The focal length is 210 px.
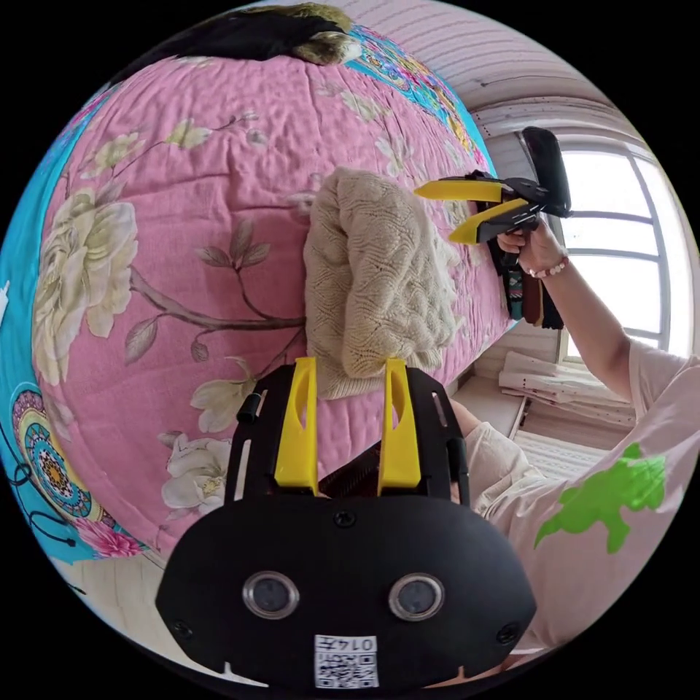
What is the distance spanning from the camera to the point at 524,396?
1531 mm

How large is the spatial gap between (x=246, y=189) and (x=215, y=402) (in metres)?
0.222

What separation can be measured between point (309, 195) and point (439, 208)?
39.0 cm

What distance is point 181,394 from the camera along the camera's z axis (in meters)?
0.141

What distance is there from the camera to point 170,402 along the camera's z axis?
0.441 feet

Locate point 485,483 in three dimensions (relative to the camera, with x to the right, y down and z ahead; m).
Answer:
(0.291, 0.275, 0.339)

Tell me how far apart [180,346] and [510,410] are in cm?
207.9

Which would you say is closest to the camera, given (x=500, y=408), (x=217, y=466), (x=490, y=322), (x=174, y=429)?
(x=174, y=429)

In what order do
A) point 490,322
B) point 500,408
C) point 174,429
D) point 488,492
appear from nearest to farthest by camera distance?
1. point 174,429
2. point 488,492
3. point 490,322
4. point 500,408

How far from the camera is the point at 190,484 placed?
0.482 feet

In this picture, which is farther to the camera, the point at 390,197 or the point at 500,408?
the point at 500,408

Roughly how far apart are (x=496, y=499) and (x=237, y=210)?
24.17 inches

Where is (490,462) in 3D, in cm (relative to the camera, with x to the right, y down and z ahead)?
(31.7, 24.2, 36.7)

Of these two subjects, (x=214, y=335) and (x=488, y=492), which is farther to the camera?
(x=488, y=492)

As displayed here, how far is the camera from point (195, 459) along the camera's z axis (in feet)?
0.496

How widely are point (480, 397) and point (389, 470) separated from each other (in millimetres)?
2180

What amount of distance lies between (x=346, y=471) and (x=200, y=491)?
55.5 centimetres

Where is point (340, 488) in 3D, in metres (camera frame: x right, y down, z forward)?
(-0.036, 0.435, 0.593)

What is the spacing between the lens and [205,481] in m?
0.158

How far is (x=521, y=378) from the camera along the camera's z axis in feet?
5.064

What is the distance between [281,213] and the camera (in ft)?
0.620

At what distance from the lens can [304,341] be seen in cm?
21.6

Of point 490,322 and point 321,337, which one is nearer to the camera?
point 321,337
